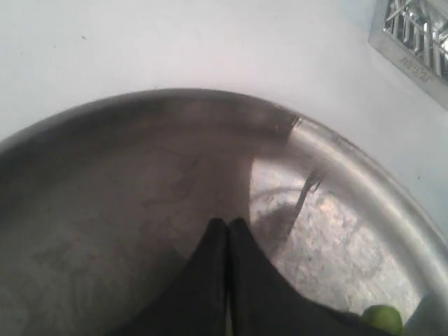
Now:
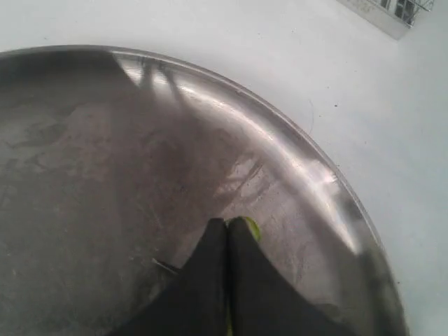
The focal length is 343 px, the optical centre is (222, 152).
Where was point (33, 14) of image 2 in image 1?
[130, 47]
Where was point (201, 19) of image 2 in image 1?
[291, 67]
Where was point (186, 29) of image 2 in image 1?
[280, 76]
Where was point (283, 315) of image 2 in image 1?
on the gripper
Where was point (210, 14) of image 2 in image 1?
[298, 62]
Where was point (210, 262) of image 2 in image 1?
on the gripper
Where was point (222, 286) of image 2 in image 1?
on the gripper
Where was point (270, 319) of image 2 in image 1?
on the gripper
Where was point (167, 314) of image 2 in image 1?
on the gripper
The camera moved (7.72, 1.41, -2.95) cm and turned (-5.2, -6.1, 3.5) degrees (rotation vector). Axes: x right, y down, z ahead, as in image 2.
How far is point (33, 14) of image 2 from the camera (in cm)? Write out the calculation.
Same point in image 1: (130, 47)
Lens distortion: small
Without the rotation = (130, 47) rotated by (5.2, 6.1, -3.5) degrees = (159, 20)
Shift in x = 159 - 33 = 126 px
Pixels from centre = 159 - 222 = -63 px
Depth = (focal length * move right - pixels from centre * move ahead) / shift = (343 * 7.72 - (-63) * (-2.95)) / 126 = (2647.96 - 185.85) / 126 = 2462.11 / 126 = 19.5 cm
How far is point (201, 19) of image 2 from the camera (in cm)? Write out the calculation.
Same point in image 1: (291, 67)
Lens distortion: small
Without the rotation = (291, 67) rotated by (5.2, 6.1, -3.5) degrees = (326, 25)
Shift in x = 326 - 201 = 125 px
Pixels from centre = 326 - 222 = 104 px
Depth = (focal length * move right - pixels from centre * move ahead) / shift = (343 * 7.72 - 104 * (-2.95)) / 125 = (2647.96 - (-306.8)) / 125 = 2954.76 / 125 = 23.6 cm
